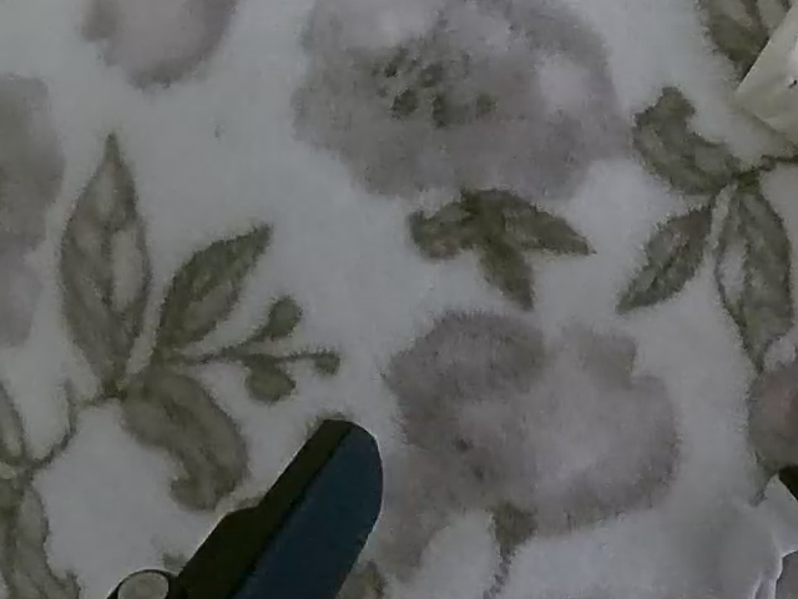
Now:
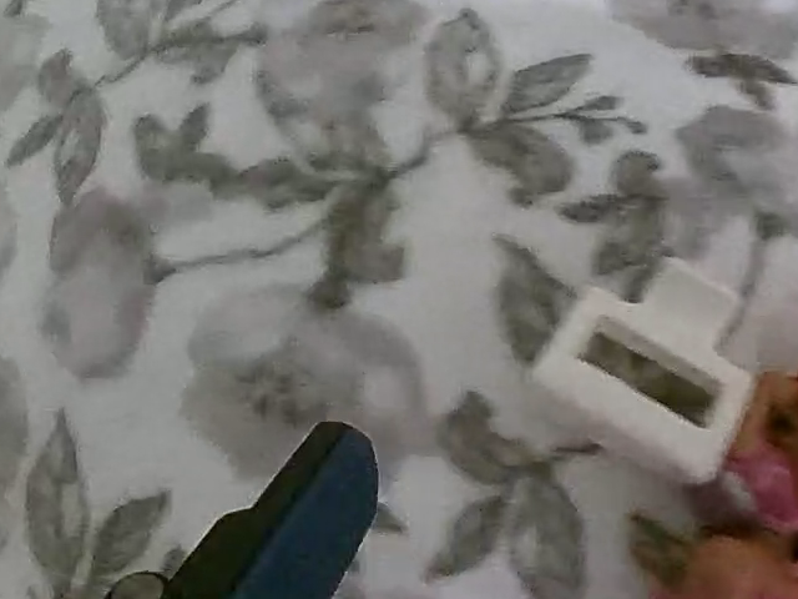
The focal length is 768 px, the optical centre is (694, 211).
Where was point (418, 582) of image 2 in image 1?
[608, 314]
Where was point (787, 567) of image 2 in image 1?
out of view
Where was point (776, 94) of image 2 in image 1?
out of view
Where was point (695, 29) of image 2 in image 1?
out of view
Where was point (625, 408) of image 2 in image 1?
out of view
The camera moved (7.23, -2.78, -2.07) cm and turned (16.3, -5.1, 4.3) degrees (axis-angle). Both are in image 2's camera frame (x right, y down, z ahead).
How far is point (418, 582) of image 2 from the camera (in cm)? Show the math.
Same point in image 1: (608, 314)
Lens distortion: too large to triangulate
Estimated depth ≈ 17.8 cm
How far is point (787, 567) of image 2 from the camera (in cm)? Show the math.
Same point in image 1: out of view, so can't triangulate
Estimated depth ≈ 17.0 cm
